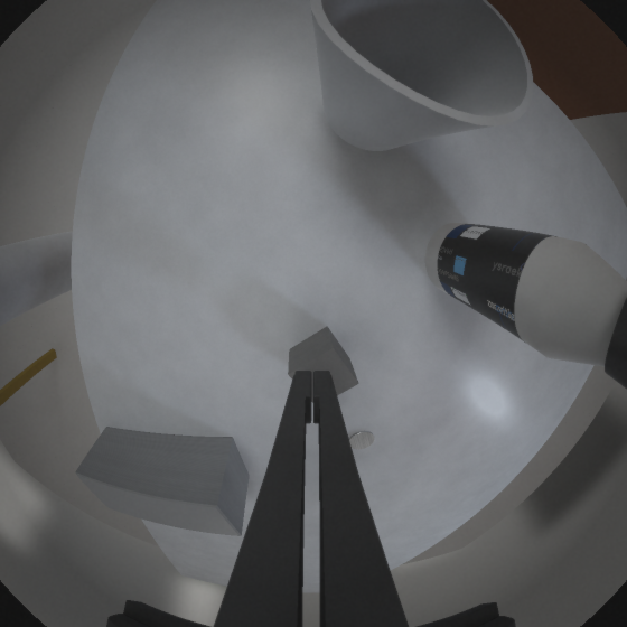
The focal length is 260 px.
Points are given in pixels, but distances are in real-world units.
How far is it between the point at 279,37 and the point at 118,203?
0.466 ft

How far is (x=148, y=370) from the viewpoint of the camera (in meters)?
0.16

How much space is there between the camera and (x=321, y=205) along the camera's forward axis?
0.421 ft

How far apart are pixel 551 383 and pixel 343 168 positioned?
1.026 feet

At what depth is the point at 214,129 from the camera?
0.11m

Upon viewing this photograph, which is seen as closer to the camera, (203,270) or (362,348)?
(203,270)

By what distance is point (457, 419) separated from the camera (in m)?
0.19

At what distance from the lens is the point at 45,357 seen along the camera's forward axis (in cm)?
91.2

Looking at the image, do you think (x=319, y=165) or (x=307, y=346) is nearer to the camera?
(x=319, y=165)

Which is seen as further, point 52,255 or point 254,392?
point 52,255

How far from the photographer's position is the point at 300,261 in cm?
13.9

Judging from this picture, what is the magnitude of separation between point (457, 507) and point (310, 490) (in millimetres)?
275

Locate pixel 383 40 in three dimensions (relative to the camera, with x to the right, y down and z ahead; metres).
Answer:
(0.033, -0.128, 0.067)

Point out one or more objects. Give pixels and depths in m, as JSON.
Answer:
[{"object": "cube", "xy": [323, 358], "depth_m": 0.129}, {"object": "coin", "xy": [362, 439], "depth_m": 0.188}, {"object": "block", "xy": [169, 478], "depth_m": 0.137}, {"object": "bottle", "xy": [536, 290], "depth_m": 0.060}]

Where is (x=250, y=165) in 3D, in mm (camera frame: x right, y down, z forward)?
(-34, -79, 118)

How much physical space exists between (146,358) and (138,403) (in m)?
0.05

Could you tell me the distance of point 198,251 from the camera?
133 mm

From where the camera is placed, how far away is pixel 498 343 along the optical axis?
0.17 meters
